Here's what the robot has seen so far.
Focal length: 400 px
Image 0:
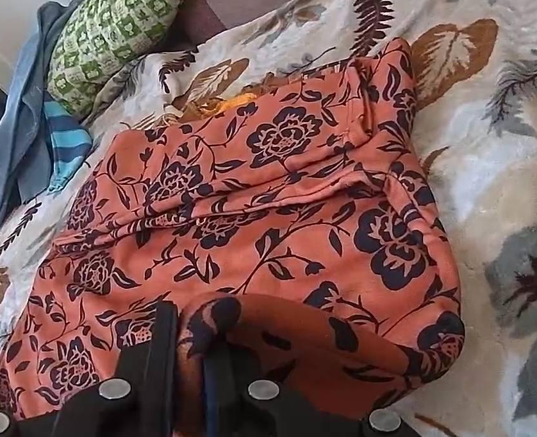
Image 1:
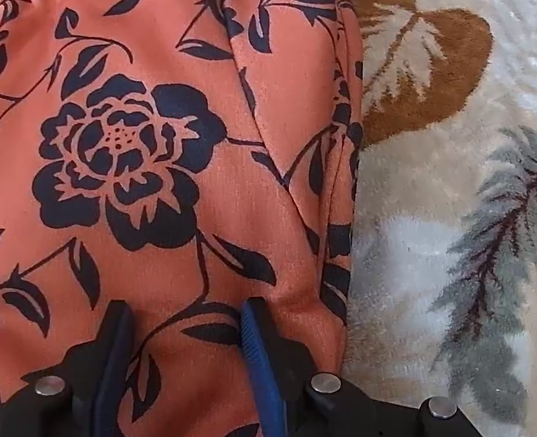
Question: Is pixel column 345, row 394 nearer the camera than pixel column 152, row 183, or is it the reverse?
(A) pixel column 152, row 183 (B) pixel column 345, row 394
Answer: B

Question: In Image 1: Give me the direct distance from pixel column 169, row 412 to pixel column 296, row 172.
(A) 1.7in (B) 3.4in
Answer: B

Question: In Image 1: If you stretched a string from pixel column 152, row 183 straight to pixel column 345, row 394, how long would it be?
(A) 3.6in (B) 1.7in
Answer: A

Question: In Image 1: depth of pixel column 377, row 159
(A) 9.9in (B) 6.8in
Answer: B

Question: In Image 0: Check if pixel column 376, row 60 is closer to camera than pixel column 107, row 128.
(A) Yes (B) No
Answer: A

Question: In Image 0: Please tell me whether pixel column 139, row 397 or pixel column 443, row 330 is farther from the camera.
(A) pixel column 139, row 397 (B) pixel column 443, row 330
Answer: B

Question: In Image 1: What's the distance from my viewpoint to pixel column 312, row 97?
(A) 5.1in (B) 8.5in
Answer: A

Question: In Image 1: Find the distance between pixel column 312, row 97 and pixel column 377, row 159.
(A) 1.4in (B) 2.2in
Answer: B

